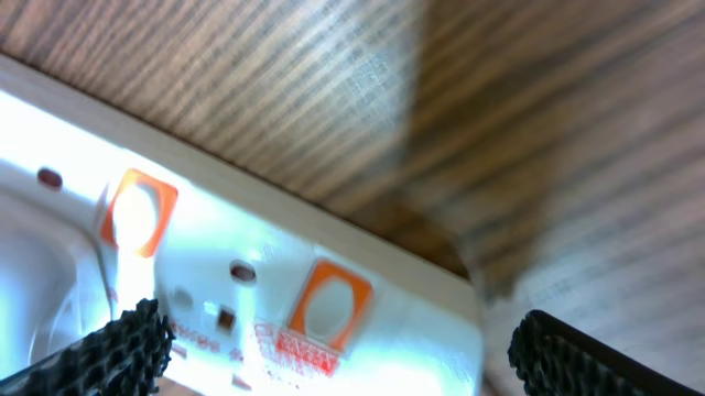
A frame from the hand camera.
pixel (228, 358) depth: 103 mm
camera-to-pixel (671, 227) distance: 90 mm
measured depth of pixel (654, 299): 99 mm
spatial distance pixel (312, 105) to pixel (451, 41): 38 mm
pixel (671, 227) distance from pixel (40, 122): 163 mm
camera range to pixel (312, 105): 95 mm
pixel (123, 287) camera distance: 98 mm
